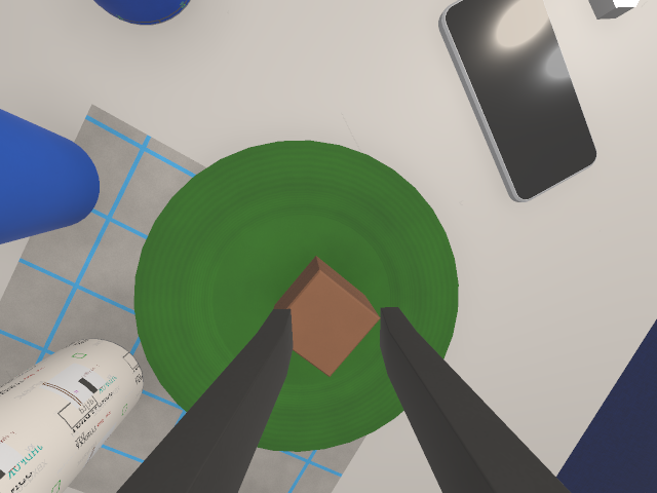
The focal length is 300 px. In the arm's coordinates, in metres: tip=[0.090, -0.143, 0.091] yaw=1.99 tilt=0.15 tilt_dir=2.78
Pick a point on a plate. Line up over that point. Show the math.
Plate: pixel (260, 254)
Going straight down, the gripper lands at: (323, 282)
Gap right in the picture ≈ -0.043 m
Gap up in the picture ≈ 0.010 m
Picture right, in the arm's axes = (cos(yaw), sin(yaw)) = (cos(1.99), sin(1.99)) = (-0.407, 0.913)
Picture up, in the arm's axes = (-sin(yaw), cos(yaw)) = (-0.913, -0.407)
Move = gap right × picture right + gap up × picture up = -0.043 × (-0.407, 0.913) + 0.010 × (-0.913, -0.407) = (0.008, -0.043) m
New position = tip + move = (0.090, -0.143) + (0.008, -0.043) = (0.098, -0.186) m
Length of the move = √(0.008² + (-0.043)²) = 0.044 m
Lined up before the move (within 0.02 m)? 0.044 ≥ 0.02, so no
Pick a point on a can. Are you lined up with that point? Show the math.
Can: pixel (64, 414)
Going straight down, the gripper lands at: (323, 282)
Gap right in the picture ≈ -0.139 m
Gap up in the picture ≈ -0.062 m
Picture right, in the arm's axes = (cos(yaw), sin(yaw)) = (cos(1.99), sin(1.99)) = (-0.407, 0.913)
Picture up, in the arm's axes = (-sin(yaw), cos(yaw)) = (-0.913, -0.407)
Move = gap right × picture right + gap up × picture up = -0.139 × (-0.407, 0.913) + (-0.062) × (-0.913, -0.407) = (0.113, -0.102) m
New position = tip + move = (0.090, -0.143) + (0.113, -0.102) = (0.203, -0.245) m
Length of the move = √(0.113² + (-0.102)²) = 0.152 m
Lined up (within 0.02 m)? 0.152 ≥ 0.02, so no
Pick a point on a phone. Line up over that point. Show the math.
Phone: pixel (518, 91)
Going straight down, the gripper lands at: (323, 282)
Gap right in the picture ≈ 0.146 m
Gap up in the picture ≈ 0.121 m
Picture right, in the arm's axes = (cos(yaw), sin(yaw)) = (cos(1.99), sin(1.99)) = (-0.407, 0.913)
Picture up, in the arm's axes = (-sin(yaw), cos(yaw)) = (-0.913, -0.407)
Move = gap right × picture right + gap up × picture up = 0.146 × (-0.407, 0.913) + 0.121 × (-0.913, -0.407) = (-0.170, 0.084) m
New position = tip + move = (0.090, -0.143) + (-0.170, 0.084) = (-0.080, -0.059) m
Length of the move = √((-0.170)² + 0.084²) = 0.190 m
Lined up before the move (within 0.02 m)? 0.190 ≥ 0.02, so no
